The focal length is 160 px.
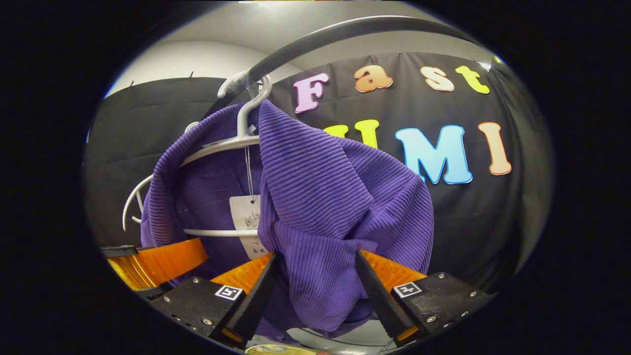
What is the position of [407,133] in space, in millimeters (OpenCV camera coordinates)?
(438, -263, 639)

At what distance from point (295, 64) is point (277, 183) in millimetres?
3005

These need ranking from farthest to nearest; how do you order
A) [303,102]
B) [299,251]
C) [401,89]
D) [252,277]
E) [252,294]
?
[303,102]
[401,89]
[299,251]
[252,277]
[252,294]

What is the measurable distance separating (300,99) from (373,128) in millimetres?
567

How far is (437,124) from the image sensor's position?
544 millimetres

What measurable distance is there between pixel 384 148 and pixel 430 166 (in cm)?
25.1

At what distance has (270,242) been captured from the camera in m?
0.132

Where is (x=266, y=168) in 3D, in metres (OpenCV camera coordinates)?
(-0.040, -0.012, 0.120)

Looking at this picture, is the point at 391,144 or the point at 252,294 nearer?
the point at 252,294

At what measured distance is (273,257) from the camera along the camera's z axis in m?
0.123

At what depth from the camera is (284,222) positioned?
0.125 metres

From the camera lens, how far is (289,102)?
1011mm

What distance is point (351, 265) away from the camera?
132 millimetres

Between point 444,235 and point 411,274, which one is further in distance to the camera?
point 444,235

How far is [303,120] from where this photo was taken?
96.5cm

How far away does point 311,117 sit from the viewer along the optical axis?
0.936 meters

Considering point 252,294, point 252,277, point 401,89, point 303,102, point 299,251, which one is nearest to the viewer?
point 252,294

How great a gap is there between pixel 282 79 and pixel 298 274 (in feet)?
4.741

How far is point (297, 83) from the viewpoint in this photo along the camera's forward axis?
96.7cm

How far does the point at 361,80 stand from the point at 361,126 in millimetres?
367

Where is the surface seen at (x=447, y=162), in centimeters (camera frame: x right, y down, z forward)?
(58.8, -9.7, 52.4)

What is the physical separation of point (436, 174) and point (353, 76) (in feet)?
2.647
